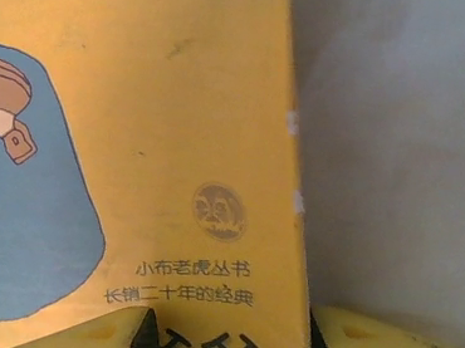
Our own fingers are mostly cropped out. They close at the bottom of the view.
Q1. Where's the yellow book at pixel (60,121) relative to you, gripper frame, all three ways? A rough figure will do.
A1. left 0.03 m, up 0.04 m and forward 0.02 m

